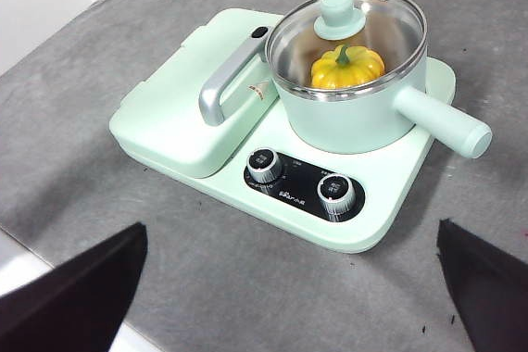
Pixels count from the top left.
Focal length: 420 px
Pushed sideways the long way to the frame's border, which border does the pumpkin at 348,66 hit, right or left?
Left

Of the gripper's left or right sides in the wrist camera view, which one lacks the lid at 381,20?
Left

